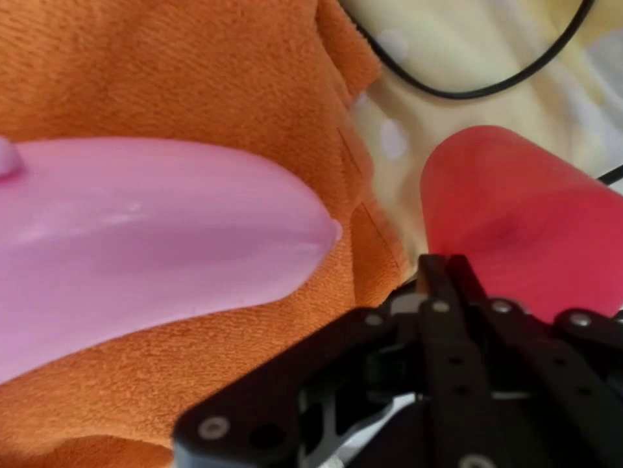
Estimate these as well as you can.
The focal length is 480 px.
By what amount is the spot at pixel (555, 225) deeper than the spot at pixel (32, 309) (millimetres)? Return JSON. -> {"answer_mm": 49}
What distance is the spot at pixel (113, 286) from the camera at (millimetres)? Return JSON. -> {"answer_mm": 116}
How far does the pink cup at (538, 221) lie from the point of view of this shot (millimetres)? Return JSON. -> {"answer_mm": 157}
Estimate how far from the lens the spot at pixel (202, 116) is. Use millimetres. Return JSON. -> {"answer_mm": 145}
